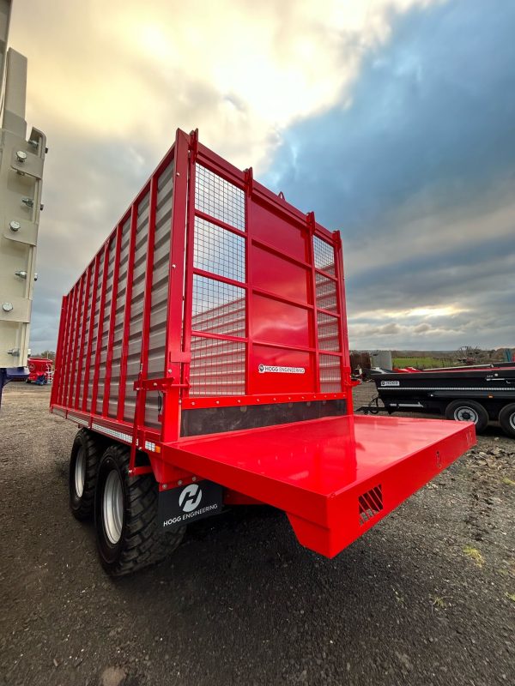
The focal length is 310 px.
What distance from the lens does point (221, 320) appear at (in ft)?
8.72

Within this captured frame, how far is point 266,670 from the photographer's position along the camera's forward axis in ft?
5.57

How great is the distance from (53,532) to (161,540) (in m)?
1.75

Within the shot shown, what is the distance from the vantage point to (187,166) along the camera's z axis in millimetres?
2473

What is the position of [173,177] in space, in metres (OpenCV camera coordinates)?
(-0.66, -1.30, 2.42)

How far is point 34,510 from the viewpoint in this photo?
381cm

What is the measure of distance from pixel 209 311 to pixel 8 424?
35.9ft

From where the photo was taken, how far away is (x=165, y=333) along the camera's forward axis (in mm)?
2285

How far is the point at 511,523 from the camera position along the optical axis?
3.37 m

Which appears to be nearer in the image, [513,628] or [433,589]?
[513,628]

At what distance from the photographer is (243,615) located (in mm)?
2092

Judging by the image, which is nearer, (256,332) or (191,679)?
(191,679)

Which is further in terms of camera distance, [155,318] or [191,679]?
[155,318]

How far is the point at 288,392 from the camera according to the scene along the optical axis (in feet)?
10.1

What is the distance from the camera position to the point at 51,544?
3.01 m

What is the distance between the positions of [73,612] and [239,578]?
3.86 feet

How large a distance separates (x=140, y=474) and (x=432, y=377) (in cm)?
803

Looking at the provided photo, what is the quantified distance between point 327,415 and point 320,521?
2423 mm

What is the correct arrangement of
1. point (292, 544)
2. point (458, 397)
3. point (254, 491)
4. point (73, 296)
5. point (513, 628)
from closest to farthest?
point (254, 491) → point (513, 628) → point (292, 544) → point (73, 296) → point (458, 397)

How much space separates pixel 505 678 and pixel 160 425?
2383 mm

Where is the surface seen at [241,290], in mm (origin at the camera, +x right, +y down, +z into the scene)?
(-144, -480, 2803)

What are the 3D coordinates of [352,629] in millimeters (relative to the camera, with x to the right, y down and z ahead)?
(599, 1813, 1948)

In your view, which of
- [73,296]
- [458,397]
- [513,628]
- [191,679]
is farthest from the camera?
[458,397]
